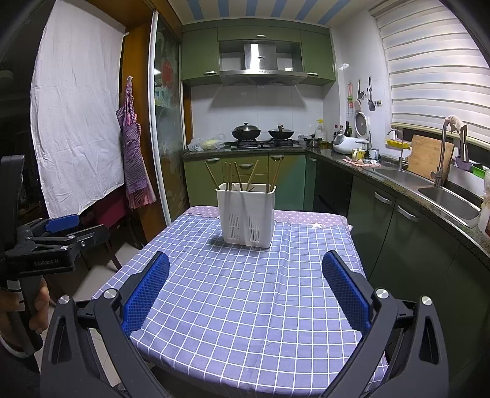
(1) Judging by the image, how wide do you think the white utensil holder is?
A. 0.015 meters
B. 0.139 meters
C. 0.031 meters
D. 0.066 meters
Solution: B
(2) For the log: distance between the lilac cloth near (239, 321) and the pink patterned cloth near (325, 220)?
A. 0.951 meters
B. 1.987 meters
C. 0.455 meters
D. 0.218 meters
Solution: C
